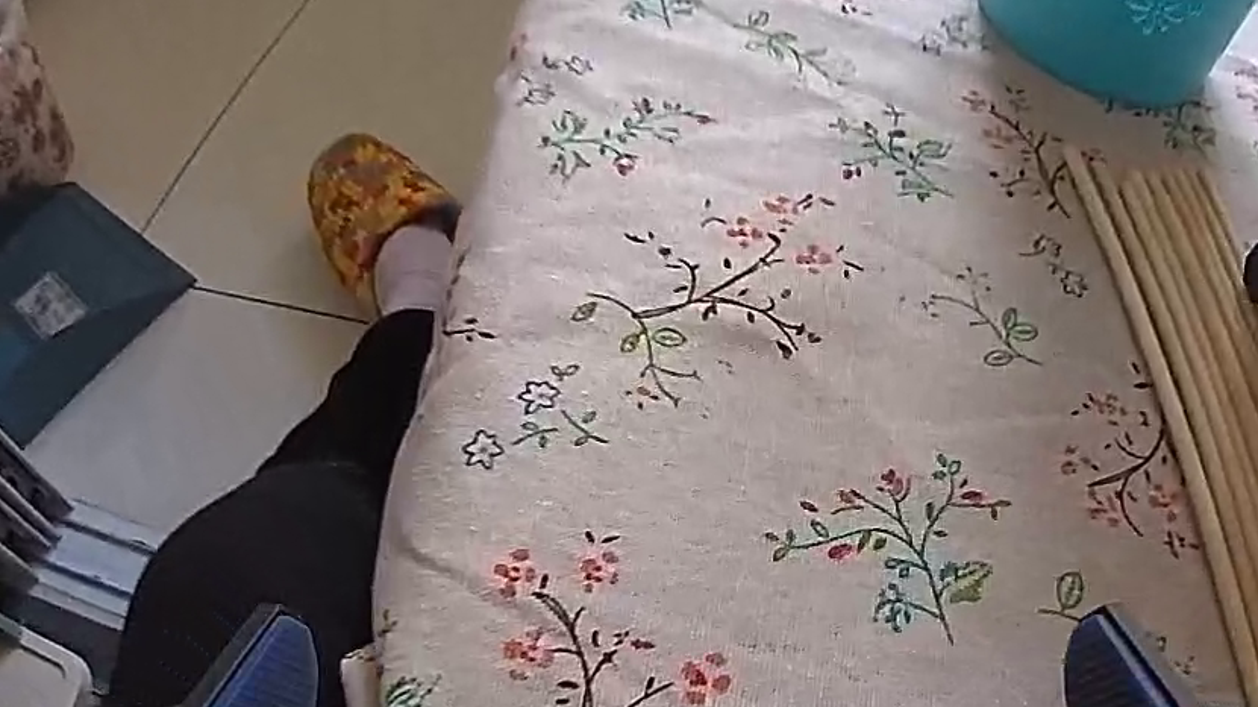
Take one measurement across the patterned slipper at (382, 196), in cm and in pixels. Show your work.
Actual size ≈ 10.3 cm
Opposite edges: (324, 254), (416, 165)
Apparent size = √((416 − 324)² + (254 − 165)²) = 128 px
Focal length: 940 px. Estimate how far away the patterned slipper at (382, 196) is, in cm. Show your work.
Depth = focal length × actual size / apparent size = 940 × 10.3 / 128 = 75.6 cm
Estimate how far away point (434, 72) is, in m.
0.935
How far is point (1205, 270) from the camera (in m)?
0.264
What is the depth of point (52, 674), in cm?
39.6
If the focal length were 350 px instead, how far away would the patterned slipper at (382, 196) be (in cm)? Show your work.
Depth = focal length × actual size / apparent size = 350 × 10.3 / 128 = 28.2 cm
